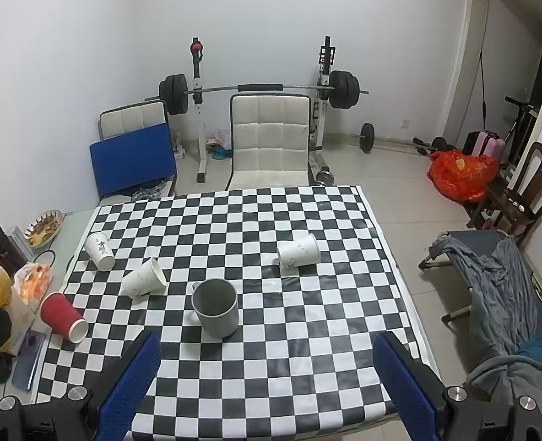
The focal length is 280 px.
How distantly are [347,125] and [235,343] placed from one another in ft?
8.504

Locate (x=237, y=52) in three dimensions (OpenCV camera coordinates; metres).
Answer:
(-0.268, -1.408, 2.045)

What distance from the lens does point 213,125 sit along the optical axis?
2.471 metres

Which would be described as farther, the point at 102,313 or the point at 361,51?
the point at 361,51

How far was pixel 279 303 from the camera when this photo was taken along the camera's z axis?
61.0 cm

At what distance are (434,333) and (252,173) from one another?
1.334 metres

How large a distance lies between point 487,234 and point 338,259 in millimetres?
1492

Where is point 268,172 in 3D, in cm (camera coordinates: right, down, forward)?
(-1.6, -26.2, 153.7)

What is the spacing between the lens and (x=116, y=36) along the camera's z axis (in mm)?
1392

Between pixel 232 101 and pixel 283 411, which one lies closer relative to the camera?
pixel 283 411

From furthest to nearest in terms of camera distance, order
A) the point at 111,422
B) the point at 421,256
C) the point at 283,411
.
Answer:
the point at 421,256 > the point at 283,411 > the point at 111,422

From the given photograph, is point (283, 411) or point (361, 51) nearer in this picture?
point (283, 411)

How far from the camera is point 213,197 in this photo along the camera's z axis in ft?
2.900

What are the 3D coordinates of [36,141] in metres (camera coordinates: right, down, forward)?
(-0.911, -0.349, 0.798)

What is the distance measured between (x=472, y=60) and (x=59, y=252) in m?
3.602

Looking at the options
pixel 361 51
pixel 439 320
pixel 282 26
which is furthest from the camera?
pixel 361 51

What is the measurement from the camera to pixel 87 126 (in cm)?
122.2

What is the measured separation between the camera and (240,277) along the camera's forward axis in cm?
65.9

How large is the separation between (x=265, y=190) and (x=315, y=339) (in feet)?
1.675

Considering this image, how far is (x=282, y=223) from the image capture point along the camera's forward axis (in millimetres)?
799

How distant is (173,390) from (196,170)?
6.911 ft

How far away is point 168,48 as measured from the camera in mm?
1911

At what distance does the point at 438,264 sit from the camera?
1.611 meters
